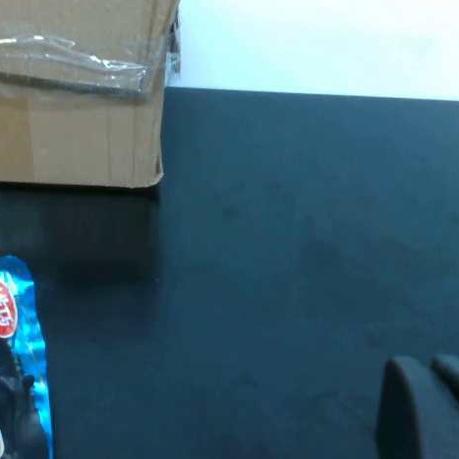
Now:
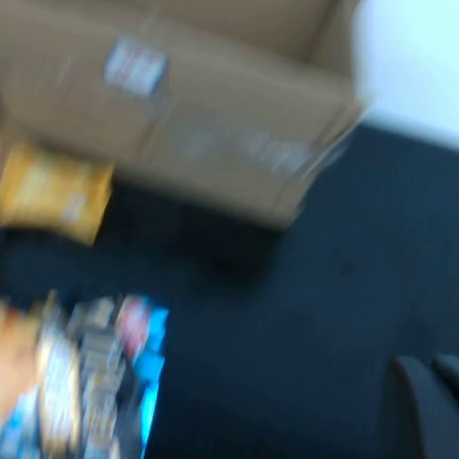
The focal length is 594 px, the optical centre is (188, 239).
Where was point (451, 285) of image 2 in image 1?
[336, 186]
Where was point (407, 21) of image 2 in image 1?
out of view
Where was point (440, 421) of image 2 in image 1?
on the gripper
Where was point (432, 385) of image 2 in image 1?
on the gripper
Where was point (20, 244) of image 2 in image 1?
out of view
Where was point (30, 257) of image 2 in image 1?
out of view
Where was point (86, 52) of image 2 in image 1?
out of view
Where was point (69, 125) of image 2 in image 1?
out of view
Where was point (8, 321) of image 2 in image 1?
out of view
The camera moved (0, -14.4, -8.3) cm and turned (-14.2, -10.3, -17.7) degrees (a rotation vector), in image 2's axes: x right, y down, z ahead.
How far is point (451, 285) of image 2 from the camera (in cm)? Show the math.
Match in image 1: (336, 186)
Lens distortion: small
With the camera's turn undone = (336, 186) rotated by (14.2, 10.3, 17.7) degrees = (500, 96)
Parallax in y = 96 - 285 = -189 px
Pixels from centre = 96 - 239 = -143 px
Depth = (focal length · move down - pixels from centre · move ahead) / parallax = (594 · (-14.4) - (-143) · (-8.3)) / (-189) = (-8553.6 - 1186.9) / (-189) = -9740.5 / (-189) = 51.5 cm
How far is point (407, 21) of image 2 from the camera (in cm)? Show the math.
Match in image 1: out of view, so can't triangulate
Estimated depth ≈ 55.2 cm
